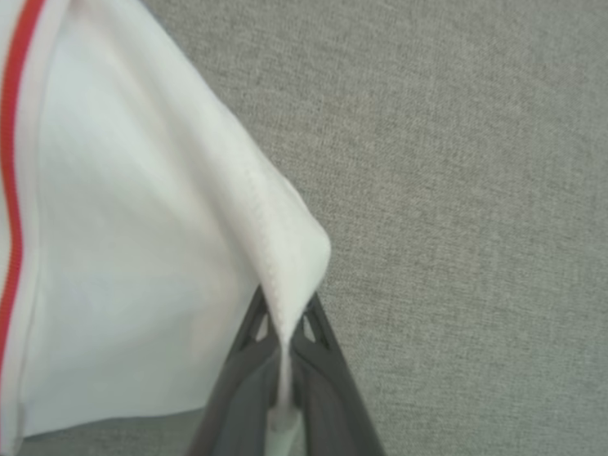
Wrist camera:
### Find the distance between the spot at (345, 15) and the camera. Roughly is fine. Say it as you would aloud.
Fourteen centimetres

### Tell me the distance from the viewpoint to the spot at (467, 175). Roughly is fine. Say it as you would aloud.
Sixteen centimetres

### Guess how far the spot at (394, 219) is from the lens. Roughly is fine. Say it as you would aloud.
Fourteen centimetres

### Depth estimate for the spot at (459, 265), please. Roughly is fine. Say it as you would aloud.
Fifteen centimetres

